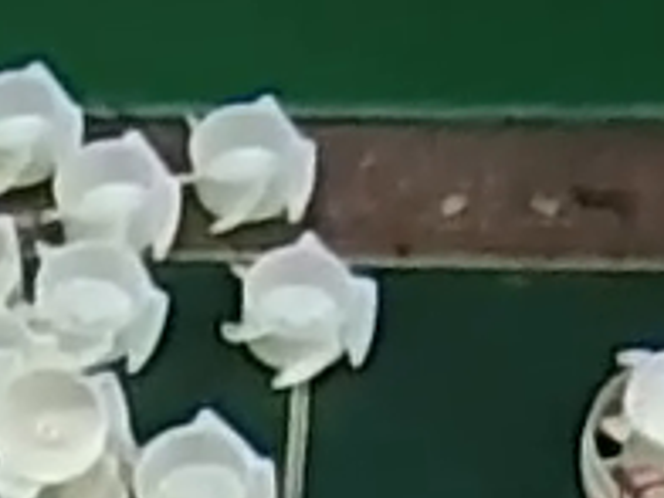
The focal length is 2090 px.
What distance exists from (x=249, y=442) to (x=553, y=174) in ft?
0.34

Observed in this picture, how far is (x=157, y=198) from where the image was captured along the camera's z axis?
0.48 m

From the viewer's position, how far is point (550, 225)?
19.18 inches

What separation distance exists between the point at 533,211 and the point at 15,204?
12.2 cm

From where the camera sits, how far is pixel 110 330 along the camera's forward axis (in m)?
0.46

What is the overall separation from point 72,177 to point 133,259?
26 millimetres

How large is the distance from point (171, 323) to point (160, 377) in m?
0.01

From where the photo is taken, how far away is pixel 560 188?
0.49 metres

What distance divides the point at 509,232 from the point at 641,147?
3.7 centimetres

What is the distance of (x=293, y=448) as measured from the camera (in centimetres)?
45.2

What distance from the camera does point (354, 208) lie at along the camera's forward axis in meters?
0.49

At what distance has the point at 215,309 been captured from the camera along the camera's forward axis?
0.47m

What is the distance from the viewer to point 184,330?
1.529ft

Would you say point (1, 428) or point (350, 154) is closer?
point (1, 428)

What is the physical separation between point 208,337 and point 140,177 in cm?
4.4

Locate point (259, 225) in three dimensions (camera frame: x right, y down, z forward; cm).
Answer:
(-1.7, -0.5, 48.2)

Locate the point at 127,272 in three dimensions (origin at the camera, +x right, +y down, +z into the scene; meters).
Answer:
(-0.046, 0.005, 0.469)

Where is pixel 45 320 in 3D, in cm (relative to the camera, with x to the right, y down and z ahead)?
(-6.3, 1.6, 45.8)

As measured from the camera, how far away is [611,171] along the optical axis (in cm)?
49.2

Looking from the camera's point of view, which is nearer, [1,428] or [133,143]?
[1,428]
